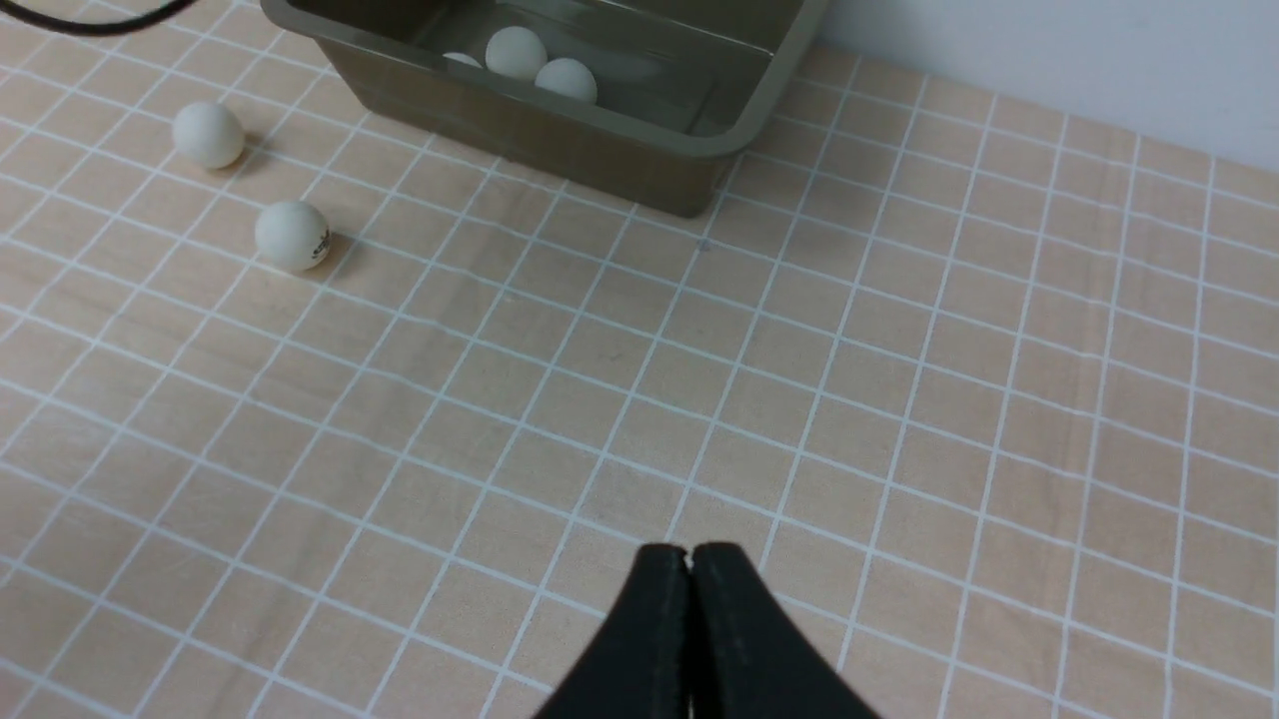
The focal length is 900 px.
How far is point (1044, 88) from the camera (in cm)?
61.4
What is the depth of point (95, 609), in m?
0.43
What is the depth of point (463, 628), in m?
0.43
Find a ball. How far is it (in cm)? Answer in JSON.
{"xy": [206, 126], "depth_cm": 54.4}
